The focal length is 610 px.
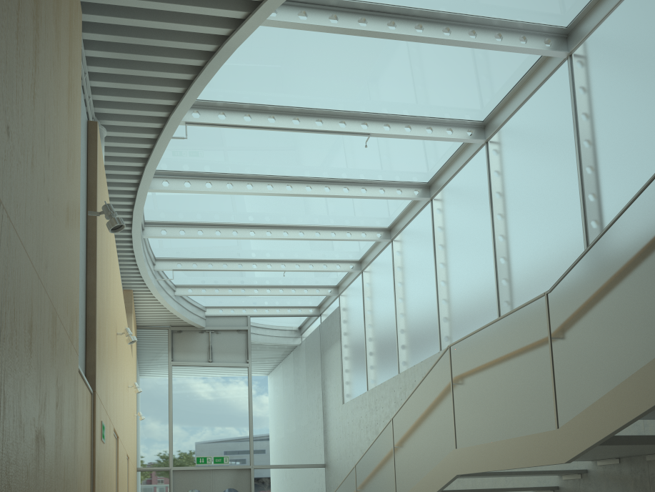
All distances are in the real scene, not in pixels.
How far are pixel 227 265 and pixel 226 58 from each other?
676 cm

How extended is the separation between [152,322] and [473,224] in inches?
352

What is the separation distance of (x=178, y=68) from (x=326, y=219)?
17.0ft

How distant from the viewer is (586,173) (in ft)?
22.3

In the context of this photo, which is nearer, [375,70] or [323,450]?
[375,70]

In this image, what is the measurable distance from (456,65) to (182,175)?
4.02 meters

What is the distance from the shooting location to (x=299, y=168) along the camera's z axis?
9574 mm

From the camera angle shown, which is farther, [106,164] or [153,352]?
[153,352]

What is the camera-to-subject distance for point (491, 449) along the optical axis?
486 centimetres

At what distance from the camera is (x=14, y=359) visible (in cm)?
178

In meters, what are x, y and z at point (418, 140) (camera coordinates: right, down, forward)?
(1.26, -1.38, 9.21)

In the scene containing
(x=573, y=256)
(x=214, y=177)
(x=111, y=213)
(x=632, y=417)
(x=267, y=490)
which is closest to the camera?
(x=632, y=417)

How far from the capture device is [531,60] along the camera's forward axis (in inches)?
309

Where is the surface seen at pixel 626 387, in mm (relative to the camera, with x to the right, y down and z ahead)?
(1802, 824, 3573)

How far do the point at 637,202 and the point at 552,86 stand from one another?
13.7ft

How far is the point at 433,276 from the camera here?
33.0 ft

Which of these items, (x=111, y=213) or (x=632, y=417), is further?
(x=111, y=213)

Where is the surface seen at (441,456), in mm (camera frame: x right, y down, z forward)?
(1139, 2016, 5708)

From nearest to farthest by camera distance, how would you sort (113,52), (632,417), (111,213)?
(632,417) < (111,213) < (113,52)

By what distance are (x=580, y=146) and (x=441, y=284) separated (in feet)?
10.8

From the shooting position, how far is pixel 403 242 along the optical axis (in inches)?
450

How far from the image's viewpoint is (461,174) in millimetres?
9582

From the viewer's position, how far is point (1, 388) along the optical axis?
5.26ft
